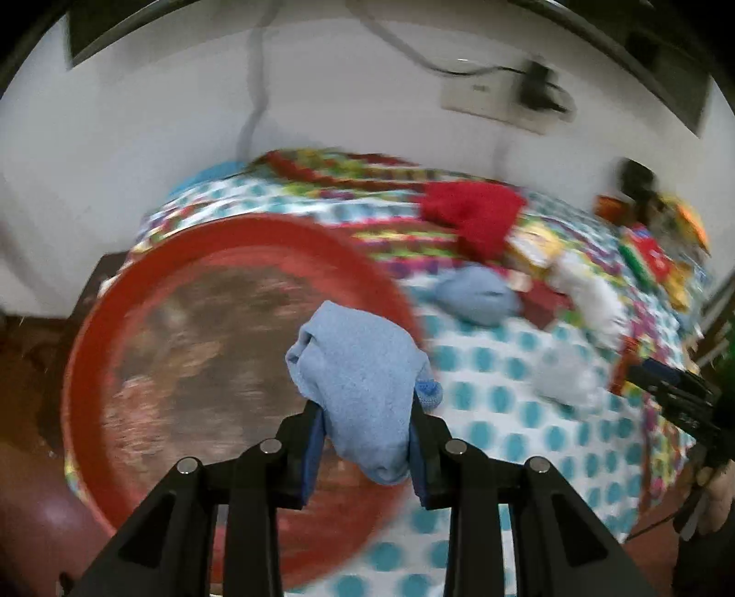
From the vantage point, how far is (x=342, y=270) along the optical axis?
0.256m

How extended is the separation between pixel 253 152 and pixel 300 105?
3.99 inches

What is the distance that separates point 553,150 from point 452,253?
266 millimetres

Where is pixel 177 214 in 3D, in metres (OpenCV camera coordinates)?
(-0.256, -0.142, 0.310)

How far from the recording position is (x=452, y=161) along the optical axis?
35.8 cm

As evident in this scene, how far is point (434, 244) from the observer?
1.045 ft

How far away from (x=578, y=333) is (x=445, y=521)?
0.791 feet

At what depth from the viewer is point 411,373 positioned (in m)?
0.108

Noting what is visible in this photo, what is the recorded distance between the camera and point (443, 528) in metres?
0.163

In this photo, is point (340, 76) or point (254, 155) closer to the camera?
point (340, 76)

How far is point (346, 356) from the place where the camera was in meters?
0.109

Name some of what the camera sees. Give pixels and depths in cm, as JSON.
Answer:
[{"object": "light blue sock", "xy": [356, 372], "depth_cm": 10.5}, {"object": "round red tray", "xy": [137, 285], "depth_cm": 22.9}]

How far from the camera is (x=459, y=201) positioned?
302mm

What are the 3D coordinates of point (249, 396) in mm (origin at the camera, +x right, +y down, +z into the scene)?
(-94, 66, 215)

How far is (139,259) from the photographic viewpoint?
0.221m

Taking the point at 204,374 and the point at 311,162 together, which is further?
the point at 311,162

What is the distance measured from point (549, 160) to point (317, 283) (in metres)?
0.407

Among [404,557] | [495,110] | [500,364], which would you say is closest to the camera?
[404,557]
